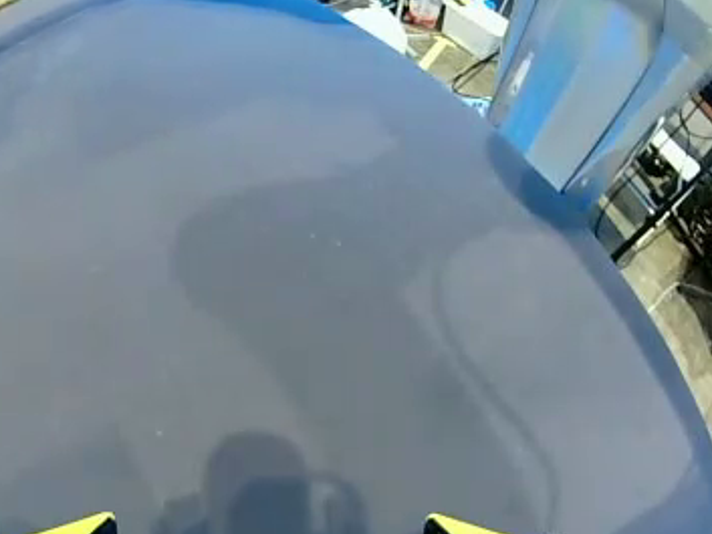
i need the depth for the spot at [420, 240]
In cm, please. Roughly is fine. 37 centimeters or so.
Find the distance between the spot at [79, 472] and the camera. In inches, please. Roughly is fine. Approximately 9 inches.
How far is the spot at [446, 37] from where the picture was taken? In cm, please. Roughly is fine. Roughly 227 centimeters from the viewpoint.
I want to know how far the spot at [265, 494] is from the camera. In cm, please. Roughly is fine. The depth is 24 centimeters.
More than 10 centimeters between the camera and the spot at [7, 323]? Yes
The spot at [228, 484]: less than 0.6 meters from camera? Yes
